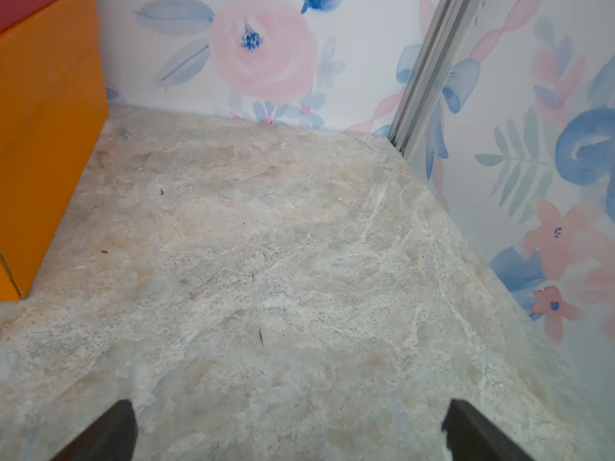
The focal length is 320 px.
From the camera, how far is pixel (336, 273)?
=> 26.6 centimetres from the camera.
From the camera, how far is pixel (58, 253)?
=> 21.7 centimetres from the camera.
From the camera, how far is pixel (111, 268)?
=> 21.8 centimetres from the camera.
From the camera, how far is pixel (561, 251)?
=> 31.1 centimetres from the camera.
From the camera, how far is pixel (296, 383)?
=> 19.1 centimetres from the camera.
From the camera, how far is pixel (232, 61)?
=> 41.9 centimetres from the camera.
